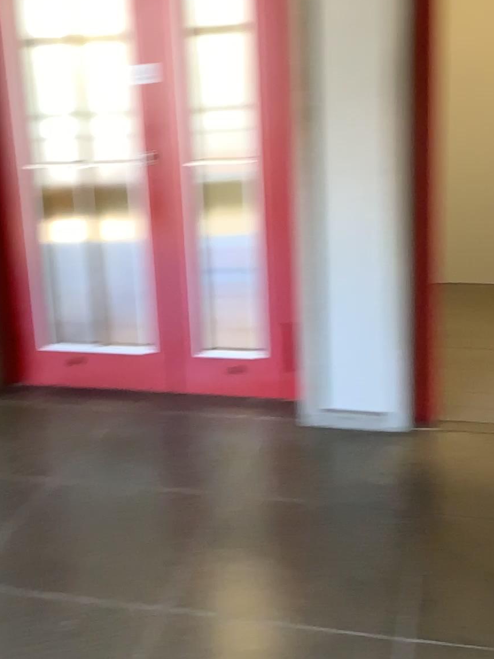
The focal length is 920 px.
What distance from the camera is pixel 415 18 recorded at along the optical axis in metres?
3.28

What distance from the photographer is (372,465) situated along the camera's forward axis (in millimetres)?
3468

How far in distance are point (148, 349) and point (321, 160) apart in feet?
4.19

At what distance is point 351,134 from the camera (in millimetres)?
3490

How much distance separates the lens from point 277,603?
265 centimetres

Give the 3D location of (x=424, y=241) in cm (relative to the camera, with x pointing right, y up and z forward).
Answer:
(68, 34, 355)

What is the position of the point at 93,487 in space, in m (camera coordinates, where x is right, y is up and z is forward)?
(-0.56, -0.58, 3.38)

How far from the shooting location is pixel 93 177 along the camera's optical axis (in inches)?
160

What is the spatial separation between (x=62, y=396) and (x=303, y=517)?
165 centimetres

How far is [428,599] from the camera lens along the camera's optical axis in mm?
2644

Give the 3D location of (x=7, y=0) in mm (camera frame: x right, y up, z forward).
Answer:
(-1055, 1442, 3900)

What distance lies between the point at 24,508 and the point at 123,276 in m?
1.30

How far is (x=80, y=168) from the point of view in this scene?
407 cm

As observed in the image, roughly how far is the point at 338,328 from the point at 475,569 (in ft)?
4.03

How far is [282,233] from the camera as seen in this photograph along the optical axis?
3911 mm

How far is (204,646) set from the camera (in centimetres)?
247
